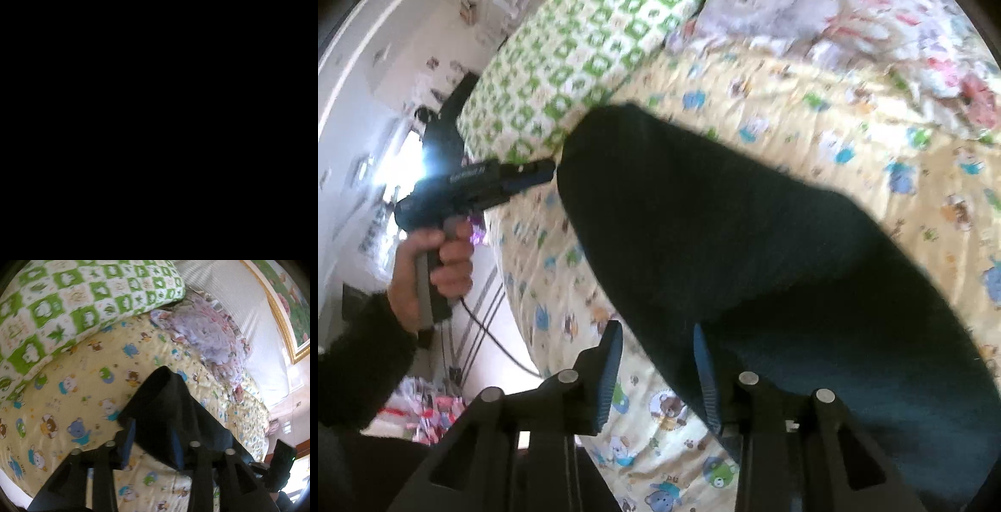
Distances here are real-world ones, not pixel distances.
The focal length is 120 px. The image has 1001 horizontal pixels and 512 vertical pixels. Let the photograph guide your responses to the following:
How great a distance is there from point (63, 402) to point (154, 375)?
5.79 inches

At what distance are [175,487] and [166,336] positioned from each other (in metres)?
0.340

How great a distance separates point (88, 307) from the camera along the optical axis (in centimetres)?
12.5

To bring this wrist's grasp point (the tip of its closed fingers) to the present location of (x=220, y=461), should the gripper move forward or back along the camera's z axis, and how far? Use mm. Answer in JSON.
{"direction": "back", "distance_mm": 69}

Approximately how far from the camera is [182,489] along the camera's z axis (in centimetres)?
16.8

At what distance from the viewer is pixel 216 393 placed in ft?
1.078

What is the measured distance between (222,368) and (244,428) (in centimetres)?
25.7

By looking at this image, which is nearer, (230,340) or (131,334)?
(131,334)

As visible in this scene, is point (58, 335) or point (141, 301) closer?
point (58, 335)

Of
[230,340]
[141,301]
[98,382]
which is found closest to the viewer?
[98,382]

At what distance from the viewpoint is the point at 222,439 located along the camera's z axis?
0.761 ft

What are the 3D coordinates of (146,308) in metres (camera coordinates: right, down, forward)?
(-0.016, -0.202, 0.247)

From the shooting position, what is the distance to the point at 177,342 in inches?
11.94

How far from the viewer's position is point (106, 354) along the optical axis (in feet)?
0.630

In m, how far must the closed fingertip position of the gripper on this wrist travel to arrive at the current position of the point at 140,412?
0.041

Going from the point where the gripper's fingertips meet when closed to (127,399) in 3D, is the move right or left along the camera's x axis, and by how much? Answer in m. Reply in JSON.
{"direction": "left", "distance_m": 0.039}

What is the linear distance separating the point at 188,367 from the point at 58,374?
28.1 cm

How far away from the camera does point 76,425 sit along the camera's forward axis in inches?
5.14

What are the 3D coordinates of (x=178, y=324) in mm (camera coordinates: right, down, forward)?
(75, -192, 307)

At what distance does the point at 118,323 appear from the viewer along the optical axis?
0.234 metres

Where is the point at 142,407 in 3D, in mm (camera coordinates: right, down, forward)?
(-15, 25, 171)

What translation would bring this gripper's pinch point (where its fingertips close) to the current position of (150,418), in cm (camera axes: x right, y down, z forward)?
(-0.4, 0.5, 3.5)

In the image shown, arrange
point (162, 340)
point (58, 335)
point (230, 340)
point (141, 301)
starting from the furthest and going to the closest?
point (230, 340), point (162, 340), point (141, 301), point (58, 335)

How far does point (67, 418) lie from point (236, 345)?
540 mm

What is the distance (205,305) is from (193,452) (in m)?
0.467

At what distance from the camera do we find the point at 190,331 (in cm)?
31.2

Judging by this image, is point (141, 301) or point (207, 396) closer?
point (141, 301)
